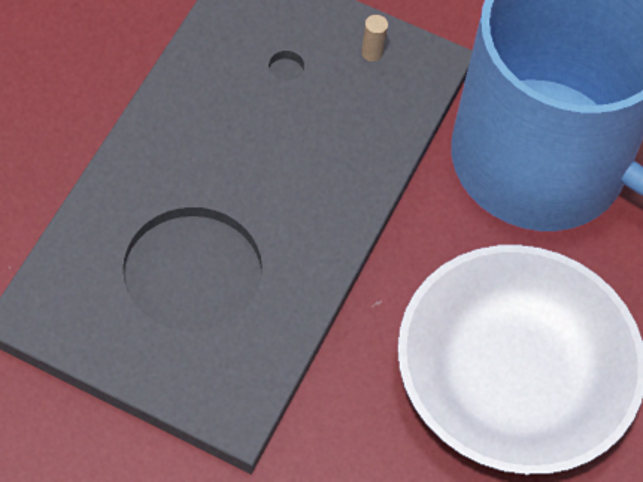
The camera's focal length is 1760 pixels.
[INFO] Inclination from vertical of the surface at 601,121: 0 deg
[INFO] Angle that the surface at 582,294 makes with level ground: 50 deg
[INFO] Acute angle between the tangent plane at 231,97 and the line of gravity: 90 deg
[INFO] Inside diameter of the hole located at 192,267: 2.1 in
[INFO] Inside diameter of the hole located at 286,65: 0.6 in
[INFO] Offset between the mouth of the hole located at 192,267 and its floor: 0.3 in
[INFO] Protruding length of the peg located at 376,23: 0.8 in
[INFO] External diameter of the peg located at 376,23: 0.4 in
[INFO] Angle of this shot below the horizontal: 62 deg
